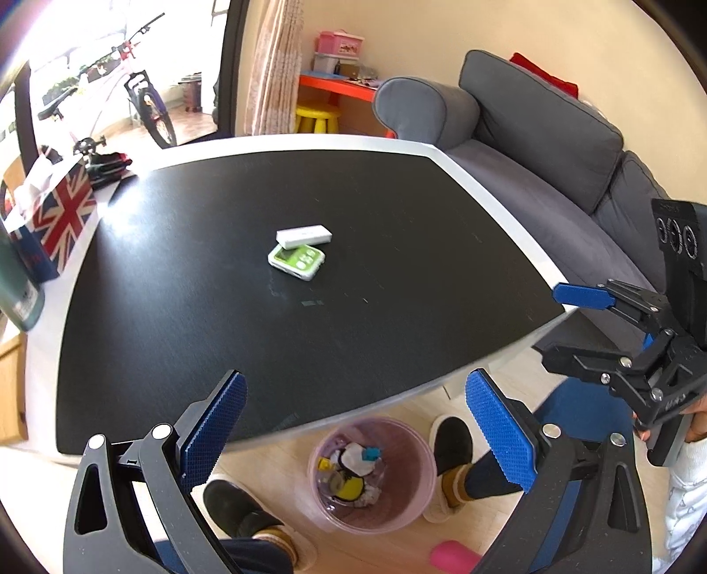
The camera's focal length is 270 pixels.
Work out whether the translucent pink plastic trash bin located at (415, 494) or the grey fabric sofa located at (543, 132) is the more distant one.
grey fabric sofa
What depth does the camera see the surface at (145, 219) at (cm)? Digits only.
26.3
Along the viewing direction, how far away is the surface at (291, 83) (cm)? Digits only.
98.9
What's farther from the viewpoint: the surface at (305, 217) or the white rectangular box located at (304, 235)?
surface at (305, 217)
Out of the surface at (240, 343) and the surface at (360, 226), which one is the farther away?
surface at (360, 226)
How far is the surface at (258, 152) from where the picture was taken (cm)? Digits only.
40.7
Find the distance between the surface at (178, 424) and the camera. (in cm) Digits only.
6.8
